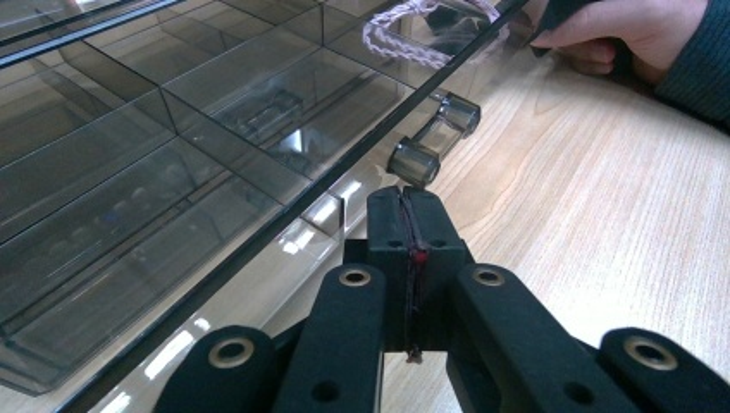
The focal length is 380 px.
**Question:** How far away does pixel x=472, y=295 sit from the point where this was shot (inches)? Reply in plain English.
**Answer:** 2.7 inches from the camera.

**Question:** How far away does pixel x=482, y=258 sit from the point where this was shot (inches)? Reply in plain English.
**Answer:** 7.0 inches from the camera.

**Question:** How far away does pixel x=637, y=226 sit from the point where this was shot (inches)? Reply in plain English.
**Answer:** 7.6 inches from the camera.

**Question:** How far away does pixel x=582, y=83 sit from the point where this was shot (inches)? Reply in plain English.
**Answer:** 10.9 inches from the camera.

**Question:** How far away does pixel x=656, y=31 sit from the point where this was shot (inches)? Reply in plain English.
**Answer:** 8.7 inches from the camera.

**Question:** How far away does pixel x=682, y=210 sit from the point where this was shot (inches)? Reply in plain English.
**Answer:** 7.8 inches from the camera.

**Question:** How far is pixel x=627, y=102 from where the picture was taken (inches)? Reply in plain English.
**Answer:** Around 10.3 inches.

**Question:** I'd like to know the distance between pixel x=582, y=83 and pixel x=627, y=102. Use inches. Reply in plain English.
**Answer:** About 1.3 inches, straight-line.

